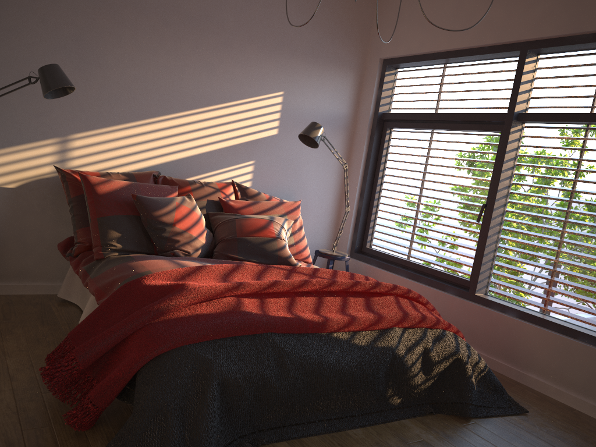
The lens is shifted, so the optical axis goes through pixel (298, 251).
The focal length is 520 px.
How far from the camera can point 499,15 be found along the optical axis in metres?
3.83

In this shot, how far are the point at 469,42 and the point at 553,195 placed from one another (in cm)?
140

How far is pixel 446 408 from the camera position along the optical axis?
9.49ft

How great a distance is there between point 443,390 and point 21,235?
10.1 ft

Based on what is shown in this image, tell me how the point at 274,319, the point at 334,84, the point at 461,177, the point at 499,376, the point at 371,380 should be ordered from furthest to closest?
the point at 334,84
the point at 461,177
the point at 499,376
the point at 371,380
the point at 274,319

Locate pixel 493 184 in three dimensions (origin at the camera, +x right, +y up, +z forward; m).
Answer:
(1.47, 0.51, 3.87)

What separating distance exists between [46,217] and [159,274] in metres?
1.63

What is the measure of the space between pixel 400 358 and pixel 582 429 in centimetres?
121

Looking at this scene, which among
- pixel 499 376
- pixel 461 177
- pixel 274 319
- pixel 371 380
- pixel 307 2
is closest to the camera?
pixel 274 319

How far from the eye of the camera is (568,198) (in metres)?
3.53

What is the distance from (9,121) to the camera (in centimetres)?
353

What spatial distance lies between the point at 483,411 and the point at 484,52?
106 inches

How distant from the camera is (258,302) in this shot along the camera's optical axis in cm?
255

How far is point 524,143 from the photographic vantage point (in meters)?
3.81

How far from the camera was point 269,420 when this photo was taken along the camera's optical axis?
7.71ft

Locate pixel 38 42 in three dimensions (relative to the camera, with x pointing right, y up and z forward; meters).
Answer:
(-1.78, 1.43, 3.52)

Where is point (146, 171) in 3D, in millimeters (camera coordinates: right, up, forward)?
(-1168, 620, 3970)

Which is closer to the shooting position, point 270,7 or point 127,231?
point 127,231

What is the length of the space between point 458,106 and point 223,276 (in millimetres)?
2696

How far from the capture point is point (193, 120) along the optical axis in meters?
4.23

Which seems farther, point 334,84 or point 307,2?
point 334,84

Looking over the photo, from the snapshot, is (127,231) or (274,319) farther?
(127,231)

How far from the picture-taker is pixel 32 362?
273 cm
